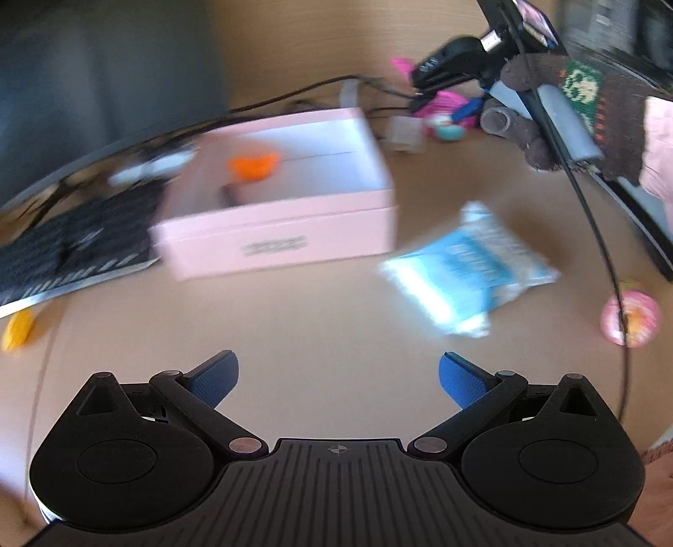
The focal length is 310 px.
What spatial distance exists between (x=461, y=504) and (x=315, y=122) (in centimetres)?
41.0

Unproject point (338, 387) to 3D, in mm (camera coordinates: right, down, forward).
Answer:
(2, 76, 217)

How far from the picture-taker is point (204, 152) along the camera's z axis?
1.157 ft

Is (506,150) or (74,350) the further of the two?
(506,150)

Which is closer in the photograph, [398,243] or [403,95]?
[398,243]

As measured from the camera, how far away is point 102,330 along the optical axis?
0.26m

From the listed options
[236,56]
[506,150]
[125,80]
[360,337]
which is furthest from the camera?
[506,150]

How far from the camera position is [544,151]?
0.678 ft

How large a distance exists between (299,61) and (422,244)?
0.35 metres

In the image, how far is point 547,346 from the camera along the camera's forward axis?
21.7 cm

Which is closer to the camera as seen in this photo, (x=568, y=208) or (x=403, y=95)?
(x=568, y=208)

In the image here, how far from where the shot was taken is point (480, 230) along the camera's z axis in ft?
0.78

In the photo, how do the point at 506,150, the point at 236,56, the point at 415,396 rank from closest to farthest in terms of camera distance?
the point at 415,396
the point at 236,56
the point at 506,150

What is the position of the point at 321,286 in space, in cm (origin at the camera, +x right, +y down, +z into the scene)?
(-1.2, 0.5, 27.5)

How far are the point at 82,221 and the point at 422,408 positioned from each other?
0.45 metres

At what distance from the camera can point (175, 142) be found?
1.401 feet

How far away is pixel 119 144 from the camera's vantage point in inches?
12.92

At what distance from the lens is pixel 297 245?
0.896ft

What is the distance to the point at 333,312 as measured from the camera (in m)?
0.26

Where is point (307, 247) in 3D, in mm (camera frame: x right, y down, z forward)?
(-25, -29, 276)

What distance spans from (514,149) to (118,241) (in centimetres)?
57.3

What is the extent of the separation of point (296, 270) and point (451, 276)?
0.14 meters

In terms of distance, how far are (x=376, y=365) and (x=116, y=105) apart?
431 millimetres
